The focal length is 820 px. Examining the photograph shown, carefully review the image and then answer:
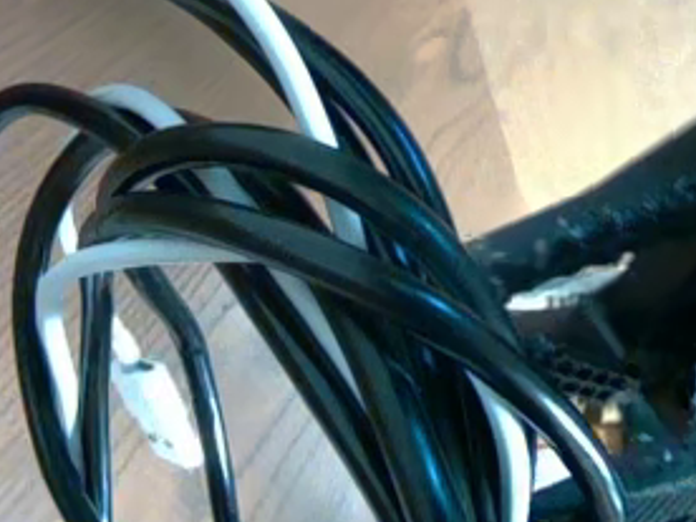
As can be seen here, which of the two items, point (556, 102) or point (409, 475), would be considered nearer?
point (409, 475)

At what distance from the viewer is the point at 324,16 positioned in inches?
21.31

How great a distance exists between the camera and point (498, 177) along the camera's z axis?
83.1cm

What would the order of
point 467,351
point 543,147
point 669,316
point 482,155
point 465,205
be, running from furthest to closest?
point 543,147, point 482,155, point 465,205, point 669,316, point 467,351

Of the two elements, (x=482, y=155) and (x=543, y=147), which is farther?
(x=543, y=147)

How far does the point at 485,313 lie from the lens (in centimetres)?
7.9

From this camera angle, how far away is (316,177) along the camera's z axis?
0.079 m

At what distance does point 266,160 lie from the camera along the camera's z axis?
80 millimetres

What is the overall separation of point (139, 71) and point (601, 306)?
11.36 inches

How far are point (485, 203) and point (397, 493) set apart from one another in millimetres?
732

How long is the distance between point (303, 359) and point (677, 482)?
0.048 m

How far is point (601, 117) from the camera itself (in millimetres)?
813

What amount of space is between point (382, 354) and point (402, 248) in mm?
11

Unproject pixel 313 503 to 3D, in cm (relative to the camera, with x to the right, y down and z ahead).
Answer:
(-1.8, 13.9, 47.5)

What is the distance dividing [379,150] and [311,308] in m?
0.020

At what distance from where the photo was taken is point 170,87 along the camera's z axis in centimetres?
40.3

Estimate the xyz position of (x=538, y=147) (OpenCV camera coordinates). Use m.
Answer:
(0.204, -0.121, 0.857)

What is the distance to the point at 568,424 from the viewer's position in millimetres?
75

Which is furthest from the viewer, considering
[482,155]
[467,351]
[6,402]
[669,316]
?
[482,155]

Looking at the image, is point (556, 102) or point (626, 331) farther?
point (556, 102)

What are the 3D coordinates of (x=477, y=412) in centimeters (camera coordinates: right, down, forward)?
(1.3, 1.5, 7.9)

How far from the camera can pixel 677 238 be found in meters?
0.126
